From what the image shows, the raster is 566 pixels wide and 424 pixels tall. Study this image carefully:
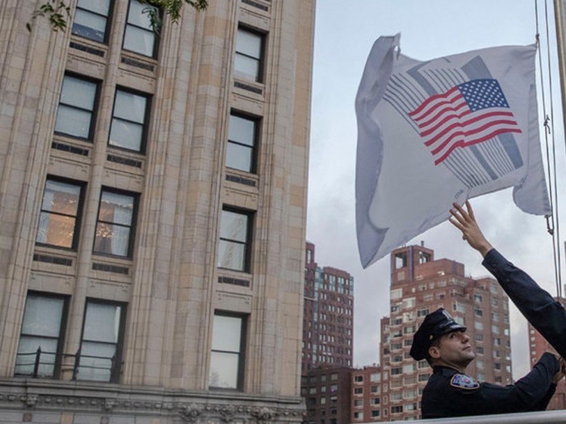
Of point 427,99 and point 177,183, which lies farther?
point 177,183

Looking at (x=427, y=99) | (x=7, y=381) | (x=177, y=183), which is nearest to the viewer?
(x=427, y=99)

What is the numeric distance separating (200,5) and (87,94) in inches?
671

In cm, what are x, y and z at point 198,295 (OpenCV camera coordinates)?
(-250, 253, 2244)

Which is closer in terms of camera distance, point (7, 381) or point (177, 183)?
point (7, 381)

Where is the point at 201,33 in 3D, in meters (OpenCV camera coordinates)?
(-2.71, -6.05, 25.08)

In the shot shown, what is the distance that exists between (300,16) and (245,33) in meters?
2.74

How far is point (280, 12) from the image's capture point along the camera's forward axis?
2674 cm

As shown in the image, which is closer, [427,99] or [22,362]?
[427,99]

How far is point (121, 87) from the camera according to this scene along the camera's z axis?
78.2 ft

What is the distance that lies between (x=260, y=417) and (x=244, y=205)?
6.75m

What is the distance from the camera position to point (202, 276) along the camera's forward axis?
22.7 m

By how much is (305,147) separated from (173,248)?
6.15m

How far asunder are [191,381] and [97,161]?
281 inches

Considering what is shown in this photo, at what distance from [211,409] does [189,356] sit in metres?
1.65

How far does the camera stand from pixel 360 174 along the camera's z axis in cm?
734

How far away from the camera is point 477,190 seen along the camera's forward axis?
22.0 feet

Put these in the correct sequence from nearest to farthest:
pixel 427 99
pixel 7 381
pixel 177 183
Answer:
1. pixel 427 99
2. pixel 7 381
3. pixel 177 183

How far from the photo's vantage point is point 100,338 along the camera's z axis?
21768 mm

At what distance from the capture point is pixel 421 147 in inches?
276

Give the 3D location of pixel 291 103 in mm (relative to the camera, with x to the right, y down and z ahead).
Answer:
(317, -3831, 25888)

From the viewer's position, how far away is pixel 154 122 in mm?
23751

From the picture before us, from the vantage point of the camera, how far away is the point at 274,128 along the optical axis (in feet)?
82.8
